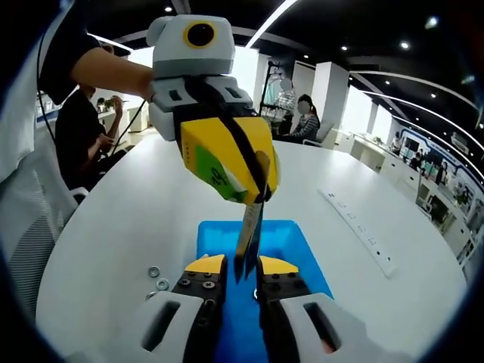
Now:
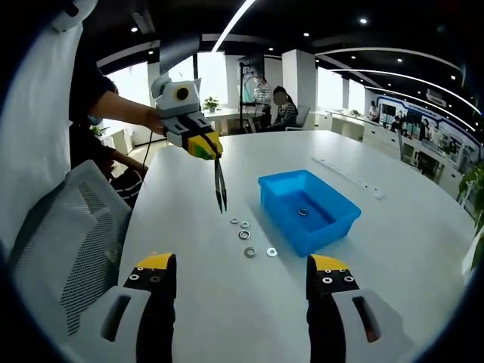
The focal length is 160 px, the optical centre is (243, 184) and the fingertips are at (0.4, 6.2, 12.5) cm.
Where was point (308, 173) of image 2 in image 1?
[295, 227]
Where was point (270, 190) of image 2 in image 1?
[203, 245]
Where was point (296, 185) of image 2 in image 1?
[271, 243]
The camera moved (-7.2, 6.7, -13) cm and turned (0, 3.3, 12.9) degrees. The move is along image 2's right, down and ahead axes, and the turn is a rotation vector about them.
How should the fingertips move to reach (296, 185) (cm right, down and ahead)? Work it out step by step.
Same point in image 1: (271, 243)
Lens distortion: small
With the camera's turn undone = (271, 243) rotated by (0, -3.3, -12.9) degrees = (274, 236)
Disparity in y = 236 − 185 = 51 px
Pixels from centre = 236 − 184 = 52 px
Depth = (focal length × move down − pixels from centre × move ahead) ÷ disparity = (160 × 6.7 − 52 × (-13)) ÷ 51 = (1072 − (-676)) ÷ 51 = 1748 ÷ 51 = 34.3 cm
Right of the camera ≈ 11.8 cm
Down from the camera ≈ 0.1 cm
From the fingertips = (right, down, depth) − fingertips = (11.8, 0.1, 34.3) − (0.4, 6.2, 12.5) = (11.4, -6.1, 21.8) cm
Is that point where the fingertips would close? no
